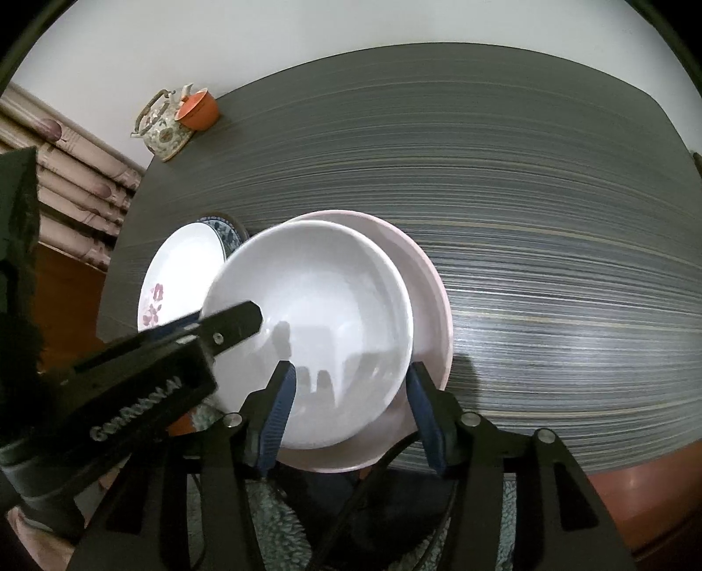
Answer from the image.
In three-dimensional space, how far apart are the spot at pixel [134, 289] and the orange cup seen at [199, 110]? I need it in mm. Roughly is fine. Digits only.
332
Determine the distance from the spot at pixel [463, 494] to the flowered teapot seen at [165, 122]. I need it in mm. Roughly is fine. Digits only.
625
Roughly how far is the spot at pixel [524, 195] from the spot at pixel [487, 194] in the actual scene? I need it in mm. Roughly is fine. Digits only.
35
